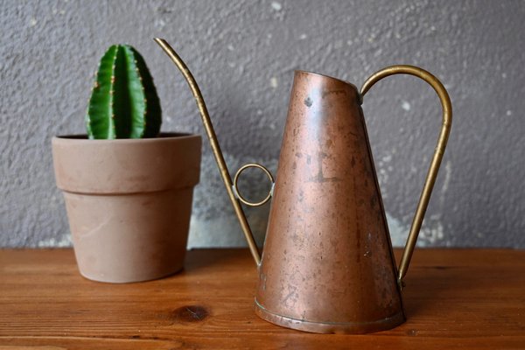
Prompt: The metal base rim @ (329, 325) — real length (centimeters)? A rough figure will do. Leave out the unit.
Response: 11

Prompt: Do you think the copper watering can @ (328, 212) or the terracotta pot @ (129, 202) is closer to the camera?
Response: copper watering can

Prompt: will need to grip the copper watering can @ (328, 212), how wide is it
Give it in centimeters. A rough figure will do. Leave out the unit.
Response: 19

Prompt: Find the distance between the metal base rim @ (329, 325) and the camera. Give it in centimeters. A rough figure will do. Leave out the unit.
Response: 59

Prompt: Let's figure out how wide the terracotta pot @ (129, 202) is. Give it in centimeters. A rough figure will do. Leave out the unit.
Response: 12

